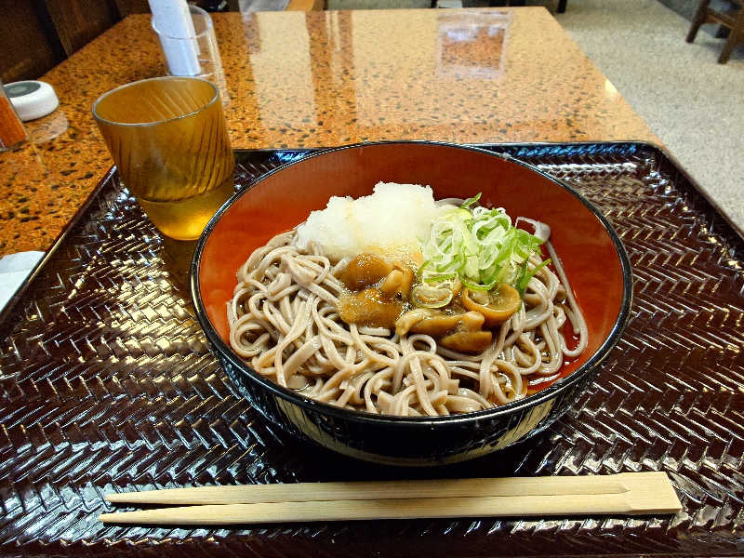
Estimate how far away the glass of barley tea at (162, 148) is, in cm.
31.7
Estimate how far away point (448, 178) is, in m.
0.276
